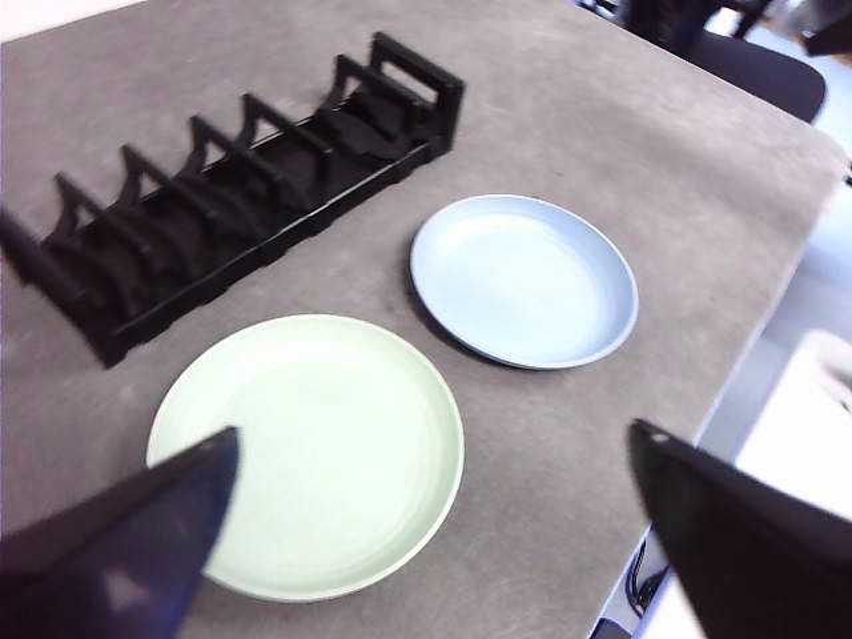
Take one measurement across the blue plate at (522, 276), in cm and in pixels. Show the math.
Physical size ≈ 20.3 cm
Edge pixels: (411, 249), (636, 316)
Size in the image = sqrt((636 - 411)^2 + (316 - 249)^2) = 235 px
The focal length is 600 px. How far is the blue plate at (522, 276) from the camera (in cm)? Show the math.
Depth = focal length * physical size / size in the image = 600 * 20.3 / 235 = 51.8 cm
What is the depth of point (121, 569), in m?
0.090
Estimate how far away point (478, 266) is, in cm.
55.2
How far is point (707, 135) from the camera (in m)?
0.762
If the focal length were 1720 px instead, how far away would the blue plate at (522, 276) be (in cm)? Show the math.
Depth = focal length * physical size / size in the image = 1720 * 20.3 / 235 = 148.6 cm
